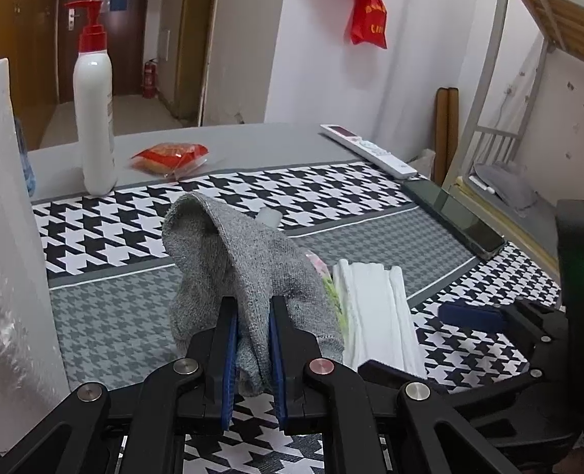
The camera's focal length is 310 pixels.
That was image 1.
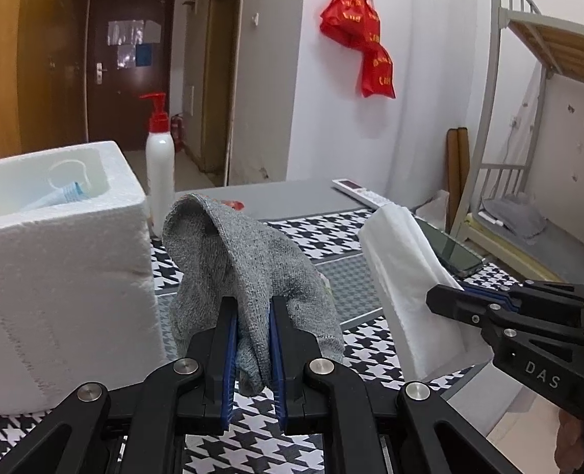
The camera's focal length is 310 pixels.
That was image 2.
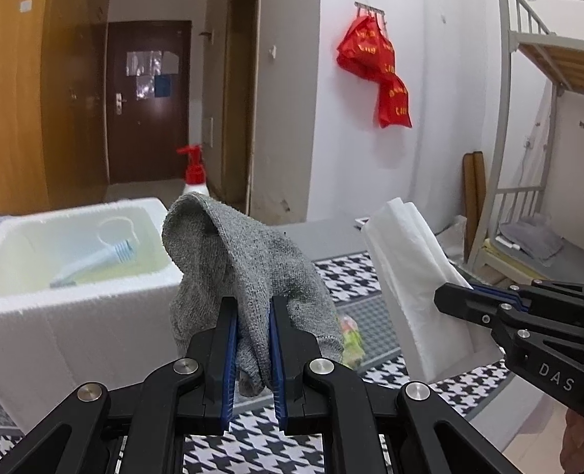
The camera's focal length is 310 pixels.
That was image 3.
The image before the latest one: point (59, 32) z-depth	137.5 cm.
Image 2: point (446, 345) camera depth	17.6 cm.
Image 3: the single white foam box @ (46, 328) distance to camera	13.3 cm.
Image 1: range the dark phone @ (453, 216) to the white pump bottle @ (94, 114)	42.6 cm.
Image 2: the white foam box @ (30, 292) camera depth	12.5 cm.
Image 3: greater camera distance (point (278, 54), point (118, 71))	Point (118, 71).
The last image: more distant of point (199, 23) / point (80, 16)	Point (199, 23).
